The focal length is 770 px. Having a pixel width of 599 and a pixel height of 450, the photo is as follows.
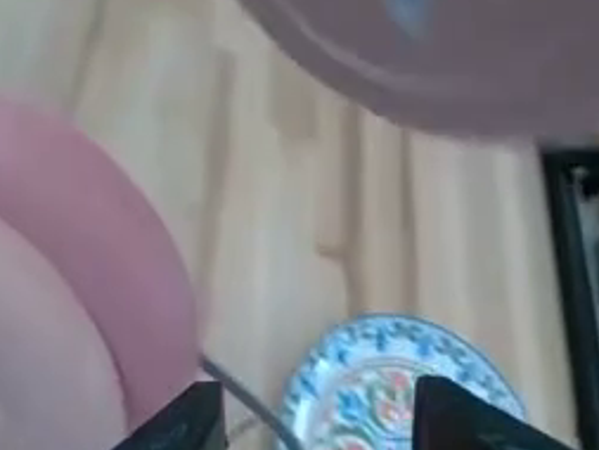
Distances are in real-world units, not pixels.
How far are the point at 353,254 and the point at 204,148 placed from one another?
128 mm

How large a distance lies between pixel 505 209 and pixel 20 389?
47.5 centimetres

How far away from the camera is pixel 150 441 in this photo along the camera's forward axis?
0.08m

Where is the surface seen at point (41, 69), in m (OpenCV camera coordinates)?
(-0.169, -0.100, 0.500)

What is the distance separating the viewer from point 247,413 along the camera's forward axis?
45.2 cm

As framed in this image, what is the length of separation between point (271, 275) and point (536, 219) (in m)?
0.27

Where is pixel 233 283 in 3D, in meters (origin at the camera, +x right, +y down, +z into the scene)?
(-0.043, 0.038, 0.489)

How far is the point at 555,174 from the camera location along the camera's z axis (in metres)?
0.69

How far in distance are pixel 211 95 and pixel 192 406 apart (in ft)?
1.58

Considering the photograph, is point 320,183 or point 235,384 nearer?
point 235,384

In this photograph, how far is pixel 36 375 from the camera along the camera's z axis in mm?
262

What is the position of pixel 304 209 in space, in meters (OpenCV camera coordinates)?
(0.002, -0.010, 0.548)

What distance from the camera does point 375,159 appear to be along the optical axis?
1.979 feet

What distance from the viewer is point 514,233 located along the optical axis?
640 millimetres

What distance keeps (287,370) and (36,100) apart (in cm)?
23.4

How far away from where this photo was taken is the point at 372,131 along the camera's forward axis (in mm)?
620

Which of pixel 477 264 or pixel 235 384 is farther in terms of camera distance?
pixel 477 264

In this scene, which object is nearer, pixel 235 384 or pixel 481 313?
pixel 235 384

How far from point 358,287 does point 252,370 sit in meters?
0.11

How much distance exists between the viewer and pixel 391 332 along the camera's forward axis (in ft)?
1.70

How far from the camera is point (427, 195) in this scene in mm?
612
